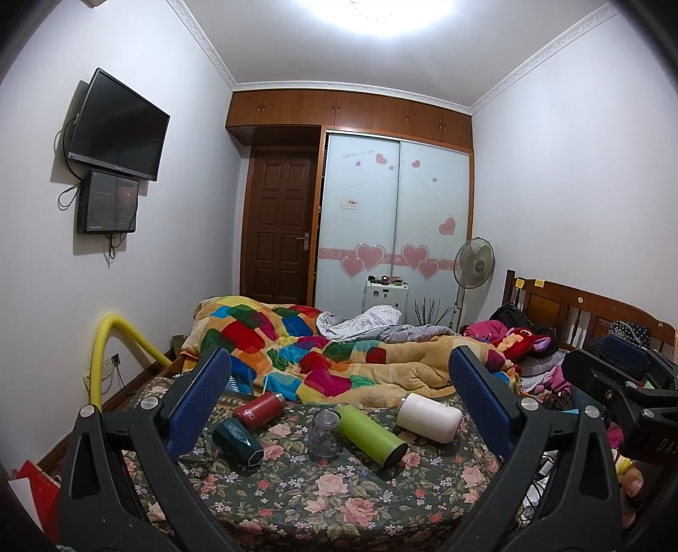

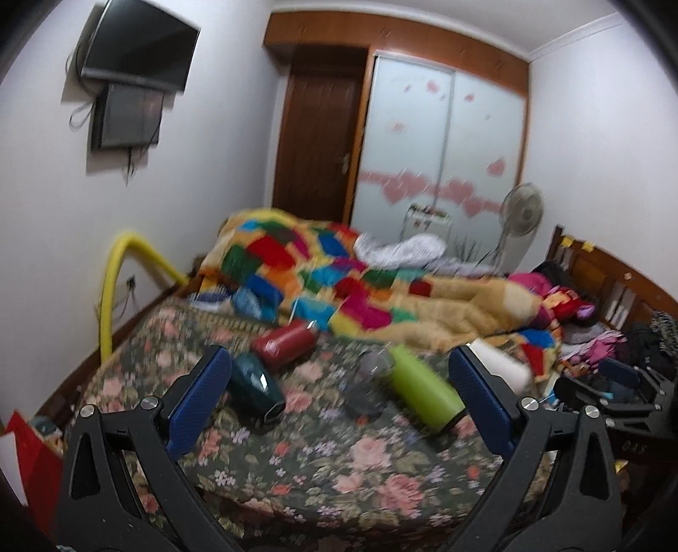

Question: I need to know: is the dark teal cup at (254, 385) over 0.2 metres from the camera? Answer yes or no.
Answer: yes

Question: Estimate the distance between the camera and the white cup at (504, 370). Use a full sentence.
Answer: The distance between the lens and the white cup at (504, 370) is 0.35 metres.

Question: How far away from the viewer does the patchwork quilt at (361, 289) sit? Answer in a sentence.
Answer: The camera's distance to the patchwork quilt at (361, 289) comes out to 0.83 metres.

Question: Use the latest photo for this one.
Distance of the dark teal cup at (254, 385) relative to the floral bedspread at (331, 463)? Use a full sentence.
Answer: From the floral bedspread at (331, 463) to the dark teal cup at (254, 385) it is 0.15 metres.

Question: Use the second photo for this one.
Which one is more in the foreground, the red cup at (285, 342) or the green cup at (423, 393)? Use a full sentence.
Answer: Of the red cup at (285, 342) and the green cup at (423, 393), the shallower in depth is the green cup.

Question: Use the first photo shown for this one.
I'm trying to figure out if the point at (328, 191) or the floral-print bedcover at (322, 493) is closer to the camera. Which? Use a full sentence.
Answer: Between the floral-print bedcover at (322, 493) and the point at (328, 191), the nearer to the camera turns out to be the floral-print bedcover at (322, 493).

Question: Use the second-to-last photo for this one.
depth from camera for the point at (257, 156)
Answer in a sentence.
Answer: The camera's distance to the point at (257, 156) comes out to 2.86 metres.

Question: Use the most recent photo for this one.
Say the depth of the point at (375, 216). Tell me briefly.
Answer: The depth of the point at (375, 216) is 2.26 metres.

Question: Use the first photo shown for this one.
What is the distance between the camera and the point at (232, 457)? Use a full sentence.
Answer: Measured from the camera, the point at (232, 457) is 0.38 metres away.

